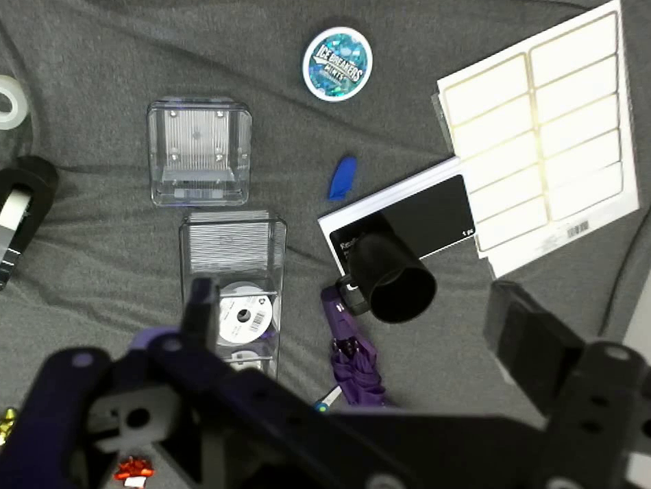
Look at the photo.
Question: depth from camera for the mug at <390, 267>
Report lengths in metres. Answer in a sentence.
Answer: The distance between the lens and the mug at <390, 267> is 0.587 metres.

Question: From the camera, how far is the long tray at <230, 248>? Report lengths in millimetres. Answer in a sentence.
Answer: In camera coordinates, the long tray at <230, 248> has a depth of 671 millimetres.

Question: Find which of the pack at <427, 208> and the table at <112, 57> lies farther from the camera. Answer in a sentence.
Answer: Of the pack at <427, 208> and the table at <112, 57>, the camera is farther from the pack.

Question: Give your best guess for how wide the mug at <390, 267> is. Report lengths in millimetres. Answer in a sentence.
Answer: A gripper closing on the mug at <390, 267> needs an opening of about 82 millimetres.

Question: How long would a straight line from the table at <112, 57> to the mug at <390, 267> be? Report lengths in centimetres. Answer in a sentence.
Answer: As the crow flies, the table at <112, 57> to the mug at <390, 267> is 38.7 centimetres.

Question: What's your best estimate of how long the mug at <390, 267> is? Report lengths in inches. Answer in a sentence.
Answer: The object referred to as the mug at <390, 267> is roughly 4.9 inches long.

